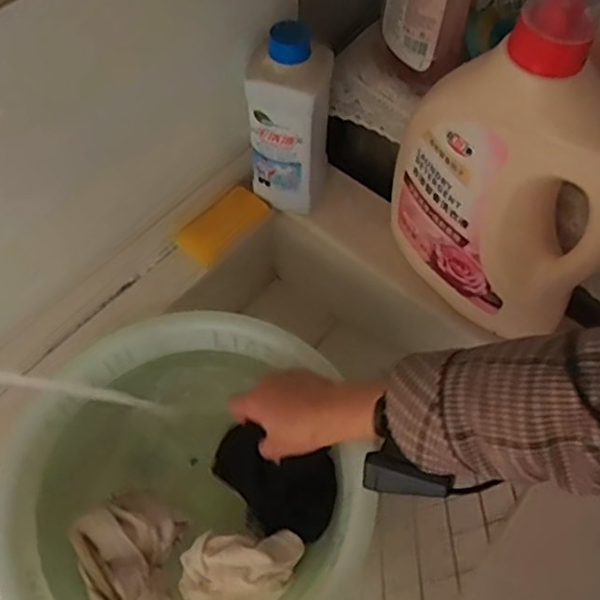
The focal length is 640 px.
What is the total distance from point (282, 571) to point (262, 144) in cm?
40.6

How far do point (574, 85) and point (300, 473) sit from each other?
1.344 ft

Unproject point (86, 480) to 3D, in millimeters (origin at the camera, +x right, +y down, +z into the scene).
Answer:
(-218, 183, 674)

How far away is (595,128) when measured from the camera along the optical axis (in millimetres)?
442

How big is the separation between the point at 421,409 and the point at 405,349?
31.8cm

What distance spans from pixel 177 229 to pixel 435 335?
0.306 m

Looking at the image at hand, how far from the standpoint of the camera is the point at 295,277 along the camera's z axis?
0.829 m

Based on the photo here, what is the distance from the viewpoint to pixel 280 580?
1.978 feet

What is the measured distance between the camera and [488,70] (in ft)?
1.545

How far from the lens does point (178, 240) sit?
70.2cm

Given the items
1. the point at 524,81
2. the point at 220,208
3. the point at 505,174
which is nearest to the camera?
the point at 524,81

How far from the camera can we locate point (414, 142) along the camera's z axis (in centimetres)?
58.3

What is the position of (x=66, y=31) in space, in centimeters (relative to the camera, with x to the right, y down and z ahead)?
(-22.6, -26.0, 59.9)

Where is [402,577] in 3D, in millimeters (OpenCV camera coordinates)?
(93, 247, 594)

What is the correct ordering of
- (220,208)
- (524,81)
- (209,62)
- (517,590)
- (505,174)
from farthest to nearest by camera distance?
1. (220,208)
2. (209,62)
3. (517,590)
4. (505,174)
5. (524,81)

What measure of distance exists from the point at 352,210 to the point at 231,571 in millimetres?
386

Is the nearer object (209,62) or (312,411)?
(312,411)

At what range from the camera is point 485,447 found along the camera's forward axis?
17.40 inches

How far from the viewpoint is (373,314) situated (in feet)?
2.480

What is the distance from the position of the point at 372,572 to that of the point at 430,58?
496 mm

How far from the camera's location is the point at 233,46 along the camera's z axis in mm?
615

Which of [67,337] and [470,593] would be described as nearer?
[470,593]
